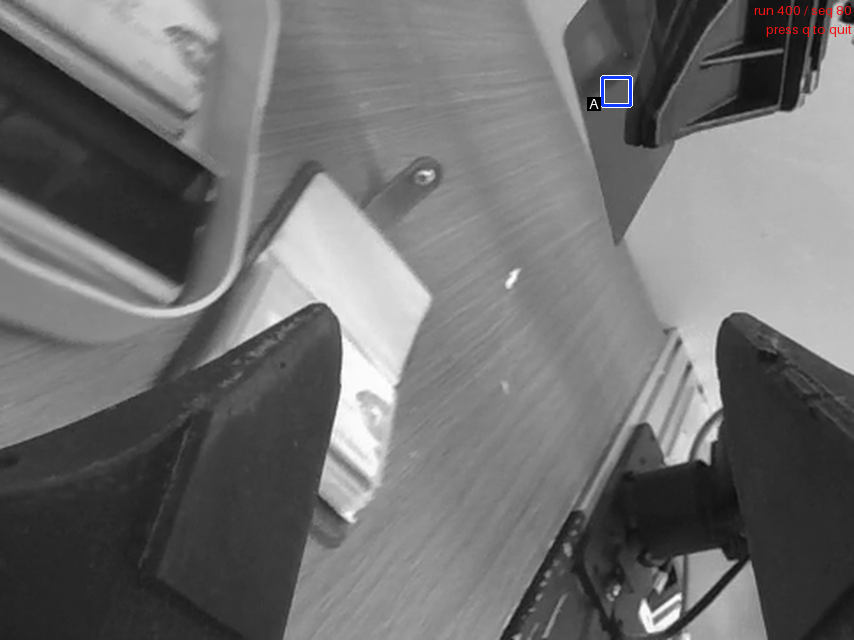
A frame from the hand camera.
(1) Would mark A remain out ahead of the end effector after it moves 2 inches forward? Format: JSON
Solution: {"estimate": true}
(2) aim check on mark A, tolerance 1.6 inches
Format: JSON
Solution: {"estimate": false}
